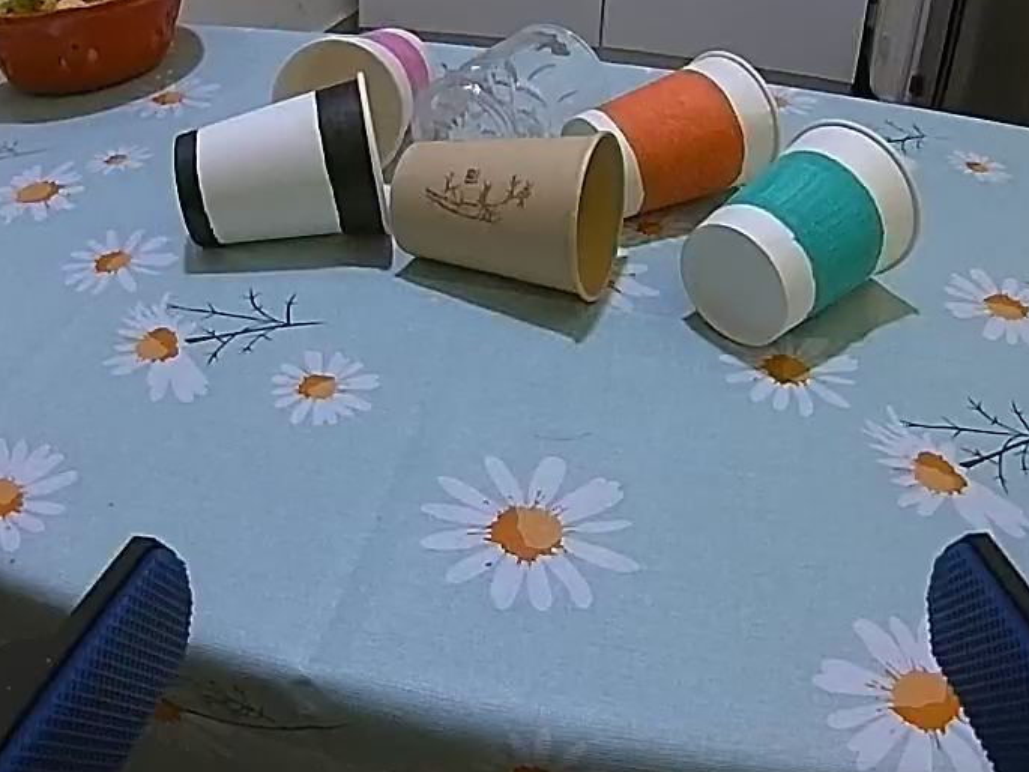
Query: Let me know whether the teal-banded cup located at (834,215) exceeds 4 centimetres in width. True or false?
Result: true
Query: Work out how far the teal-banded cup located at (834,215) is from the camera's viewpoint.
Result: 35.5 centimetres
